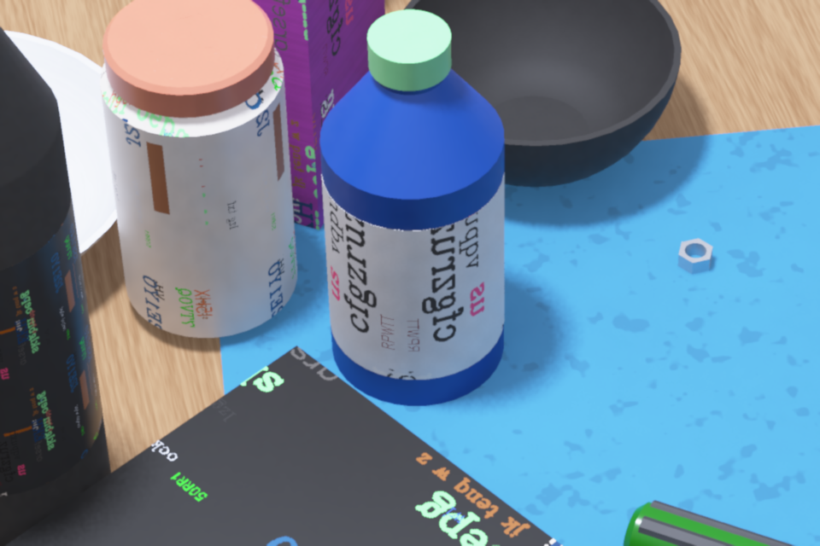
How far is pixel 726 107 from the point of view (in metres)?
1.240

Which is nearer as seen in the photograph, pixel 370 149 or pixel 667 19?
pixel 370 149

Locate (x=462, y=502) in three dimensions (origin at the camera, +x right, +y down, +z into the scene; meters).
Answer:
(0.019, 0.084, 1.048)

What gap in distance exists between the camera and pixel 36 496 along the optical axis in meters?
1.041

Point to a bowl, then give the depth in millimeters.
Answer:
(565, 78), 1241 millimeters

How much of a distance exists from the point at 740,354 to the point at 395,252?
15.9 cm

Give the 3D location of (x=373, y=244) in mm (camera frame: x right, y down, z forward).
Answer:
(-13, -11, 1057)

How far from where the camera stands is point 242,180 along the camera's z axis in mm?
1083

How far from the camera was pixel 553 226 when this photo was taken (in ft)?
3.887

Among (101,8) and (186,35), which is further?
(101,8)

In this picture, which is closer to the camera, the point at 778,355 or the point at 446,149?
the point at 446,149

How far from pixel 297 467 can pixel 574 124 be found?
0.784ft

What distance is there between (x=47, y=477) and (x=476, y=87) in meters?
0.299

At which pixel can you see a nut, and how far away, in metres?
[698,250], 1.169 metres

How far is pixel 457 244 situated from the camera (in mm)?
1058

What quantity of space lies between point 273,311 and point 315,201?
0.190 feet

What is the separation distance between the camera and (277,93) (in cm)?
107.6

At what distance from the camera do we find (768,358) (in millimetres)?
1128

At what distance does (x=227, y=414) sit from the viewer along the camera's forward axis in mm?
1082
